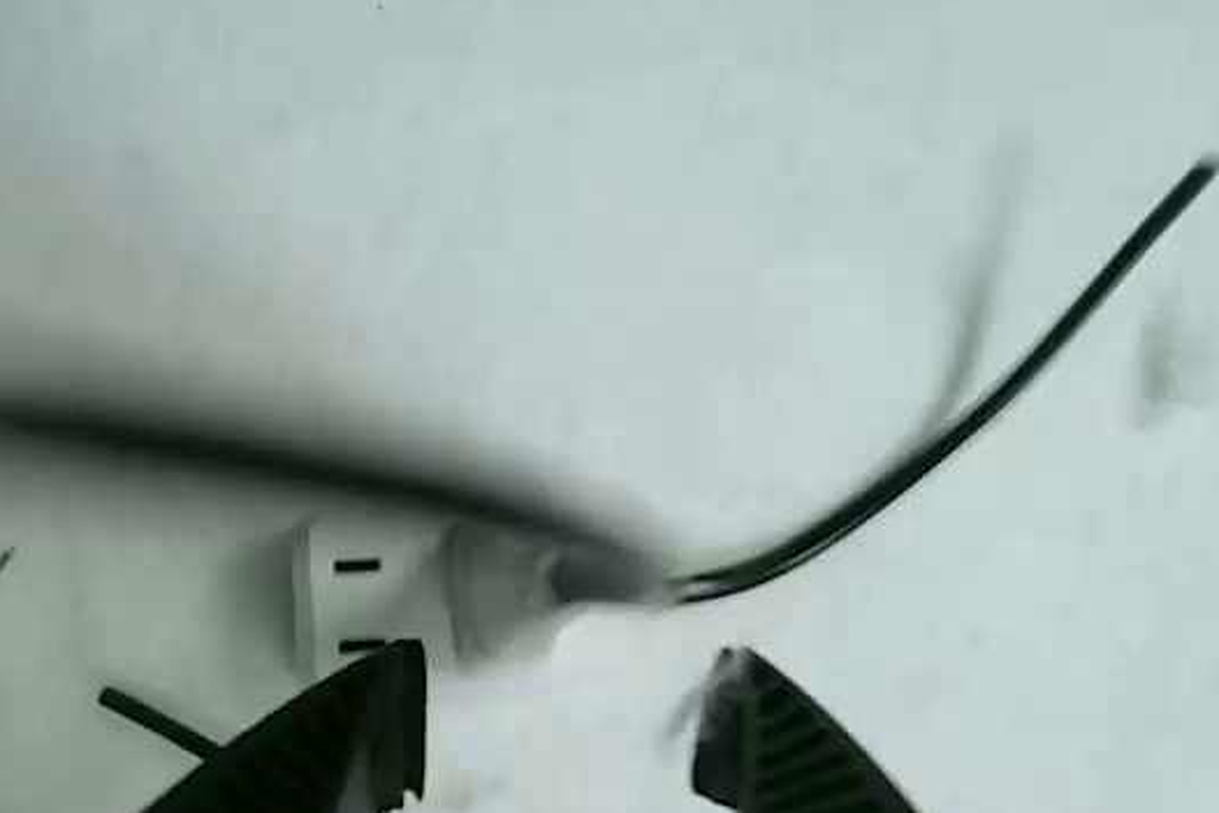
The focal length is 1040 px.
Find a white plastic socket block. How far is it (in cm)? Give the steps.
Position in the image: (371, 575)
Endpoints: (295, 601), (448, 591)
Span in pixels = √((448 - 295)² + (601 - 591)²) = 153 px
Actual span ≈ 2.4 cm
Distance = focal length · actual span / span in pixels = 1040 · 2.4 / 153 = 16.3 cm
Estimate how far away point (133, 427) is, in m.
0.172
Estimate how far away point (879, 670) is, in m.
0.189
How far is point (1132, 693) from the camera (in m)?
0.196
